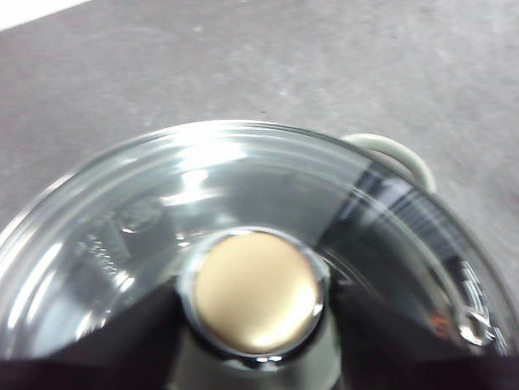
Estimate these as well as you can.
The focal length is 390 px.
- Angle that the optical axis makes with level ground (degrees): 57
